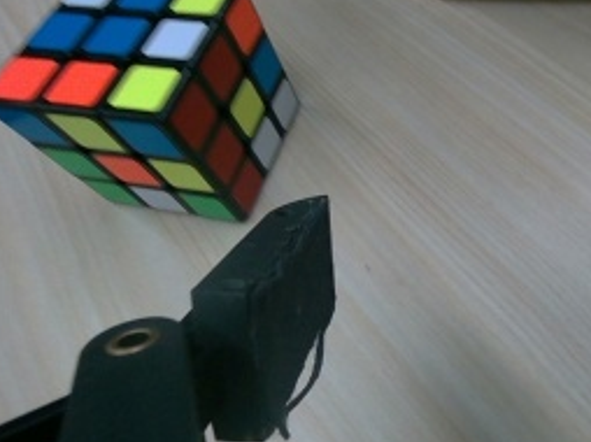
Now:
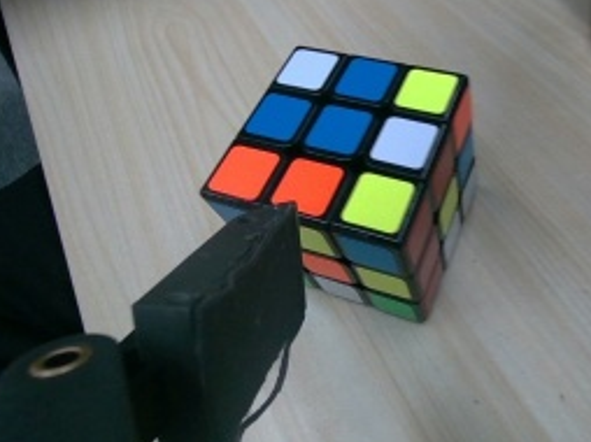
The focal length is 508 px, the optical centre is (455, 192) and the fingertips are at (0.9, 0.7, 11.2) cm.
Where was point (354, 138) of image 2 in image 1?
[127, 40]
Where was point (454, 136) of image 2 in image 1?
[233, 35]
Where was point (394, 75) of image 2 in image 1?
out of view
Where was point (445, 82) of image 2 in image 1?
out of view
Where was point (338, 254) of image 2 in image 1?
[126, 148]
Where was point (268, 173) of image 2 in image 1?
[45, 76]
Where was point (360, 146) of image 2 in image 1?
[132, 46]
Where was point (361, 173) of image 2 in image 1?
[130, 67]
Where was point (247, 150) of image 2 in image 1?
[29, 60]
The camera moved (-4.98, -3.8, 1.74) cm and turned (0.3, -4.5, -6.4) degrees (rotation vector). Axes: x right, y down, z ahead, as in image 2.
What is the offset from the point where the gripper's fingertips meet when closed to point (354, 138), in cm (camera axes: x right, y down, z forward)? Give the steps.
In image 1: (127, 40)
Lens distortion: small
Without the rotation = (127, 40) rotated by (-0.3, 4.5, 6.4) degrees = (199, 18)
Parallax in x = 199 - 354 = -155 px
Pixels from centre = 199 - 455 = -256 px
Depth = (focal length * move right - pixels from centre * move ahead) / parallax = (508 * (-4.98) - (-256) * 1.74) / (-155) = (-2529.84 - (-445.44)) / (-155) = -2084.4 / (-155) = 13.4 cm
Right of the camera = (x - centre x) * depth / focal length = (354 - 455) * 13.4 / 508 = -2.7 cm
Down from the camera = (y - centre y) * depth / focal length = (138 - 192) * 13.4 / 508 = -1.4 cm
From the fingertips = (right, down, depth) - fingertips = (-2.7, -1.4, 13.4) - (0.9, 0.7, 11.2) = (-3.6, -2.1, 2.2) cm
Would closing now pinch that exact spot? no
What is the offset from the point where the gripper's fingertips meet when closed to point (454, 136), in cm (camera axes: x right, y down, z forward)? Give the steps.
In image 1: (233, 35)
Lens distortion: small
Without the rotation = (233, 35) rotated by (-0.3, 4.5, 6.4) degrees = (297, 22)
Parallax in x = 297 - 454 = -157 px
Pixels from centre = 297 - 455 = -158 px
Depth = (focal length * move right - pixels from centre * move ahead) / parallax = (508 * (-4.98) - (-158) * 1.74) / (-157) = (-2529.84 - (-274.92)) / (-157) = -2254.92 / (-157) = 14.4 cm
Right of the camera = (x - centre x) * depth / focal length = (454 - 455) * 14.4 / 508 = 0.0 cm
Down from the camera = (y - centre y) * depth / focal length = (136 - 192) * 14.4 / 508 = -1.6 cm
From the fingertips = (right, down, depth) - fingertips = (0.0, -1.6, 14.4) - (0.9, 0.7, 11.2) = (-0.9, -2.3, 3.2) cm
Would closing now pinch that exact spot? no
